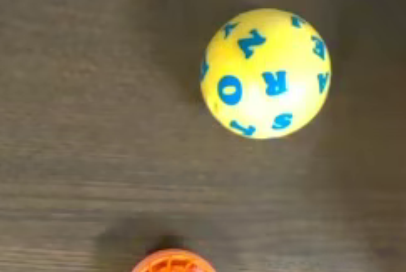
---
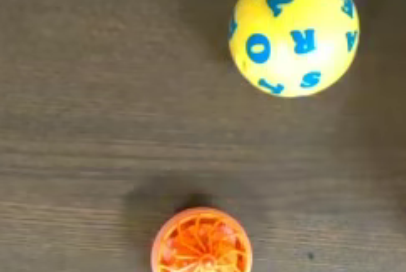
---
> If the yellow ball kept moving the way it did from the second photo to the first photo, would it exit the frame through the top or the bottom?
The bottom
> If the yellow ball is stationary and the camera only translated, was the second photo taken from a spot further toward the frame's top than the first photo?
No
